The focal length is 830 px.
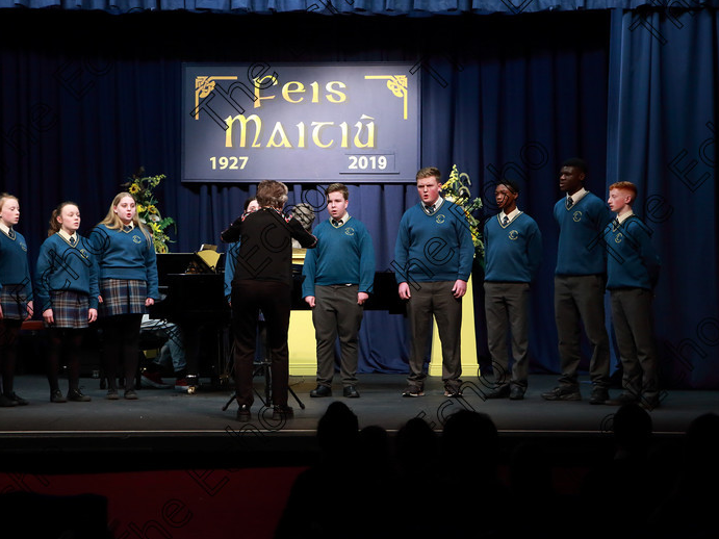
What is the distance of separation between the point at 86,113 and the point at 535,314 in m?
4.95

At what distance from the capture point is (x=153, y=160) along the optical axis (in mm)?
8468

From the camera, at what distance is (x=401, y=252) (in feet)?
20.1

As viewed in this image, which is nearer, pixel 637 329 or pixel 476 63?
pixel 637 329

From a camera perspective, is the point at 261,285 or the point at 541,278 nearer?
the point at 261,285

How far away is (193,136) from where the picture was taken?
329 inches

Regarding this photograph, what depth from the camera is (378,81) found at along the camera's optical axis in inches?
329

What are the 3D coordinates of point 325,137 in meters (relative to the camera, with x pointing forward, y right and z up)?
(8.37, -0.35, 1.33)

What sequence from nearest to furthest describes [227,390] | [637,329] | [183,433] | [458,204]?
[183,433] < [637,329] < [227,390] < [458,204]

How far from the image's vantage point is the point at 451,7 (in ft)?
23.3

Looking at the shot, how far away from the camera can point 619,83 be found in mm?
7257

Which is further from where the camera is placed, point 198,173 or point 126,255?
point 198,173

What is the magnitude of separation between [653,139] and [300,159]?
3336mm

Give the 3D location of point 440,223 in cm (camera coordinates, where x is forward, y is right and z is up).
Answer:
(602, 58, 33)

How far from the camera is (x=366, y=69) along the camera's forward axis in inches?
329

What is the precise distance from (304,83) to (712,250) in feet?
13.5

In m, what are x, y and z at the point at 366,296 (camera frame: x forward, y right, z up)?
(6.07, 0.05, -0.19)

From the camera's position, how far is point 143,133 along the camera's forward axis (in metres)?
8.43

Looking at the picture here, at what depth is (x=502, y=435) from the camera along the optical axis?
3989 millimetres

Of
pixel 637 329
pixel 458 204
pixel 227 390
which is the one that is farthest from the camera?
pixel 458 204

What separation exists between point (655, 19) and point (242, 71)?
387 cm

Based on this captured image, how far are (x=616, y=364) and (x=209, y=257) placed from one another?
11.4 ft

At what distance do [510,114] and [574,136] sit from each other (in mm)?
665
